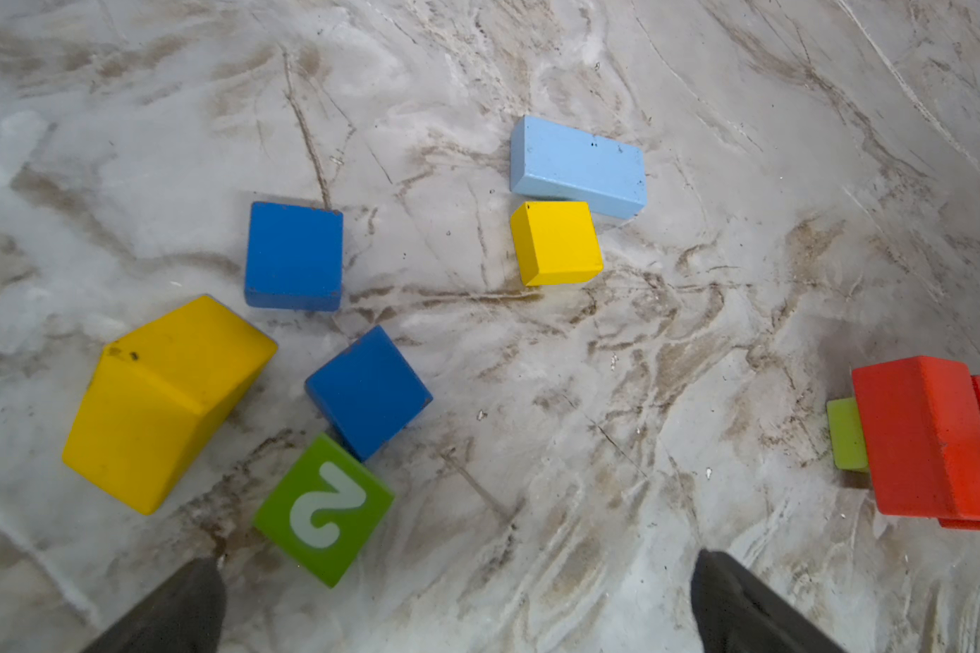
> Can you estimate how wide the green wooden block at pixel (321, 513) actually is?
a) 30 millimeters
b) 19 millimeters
a
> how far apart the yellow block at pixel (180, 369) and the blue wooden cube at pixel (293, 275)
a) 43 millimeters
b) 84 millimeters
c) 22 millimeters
a
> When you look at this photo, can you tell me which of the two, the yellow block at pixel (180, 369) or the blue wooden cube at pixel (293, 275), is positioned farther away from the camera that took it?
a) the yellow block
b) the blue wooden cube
b
